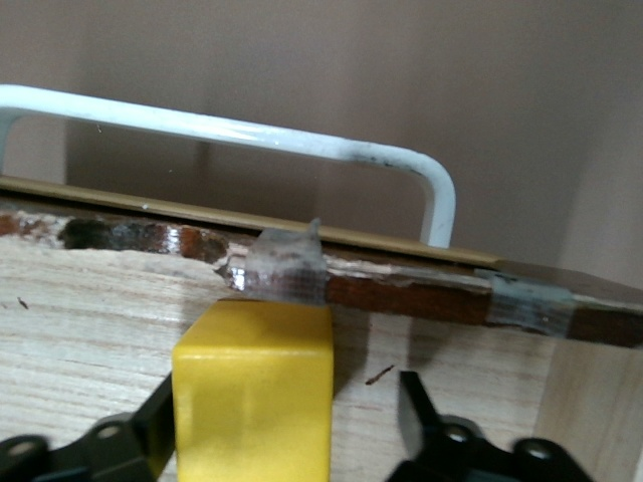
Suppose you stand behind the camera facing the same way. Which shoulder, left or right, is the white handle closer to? left
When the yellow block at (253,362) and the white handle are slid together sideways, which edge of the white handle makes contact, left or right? right
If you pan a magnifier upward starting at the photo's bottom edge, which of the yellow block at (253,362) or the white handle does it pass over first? the yellow block
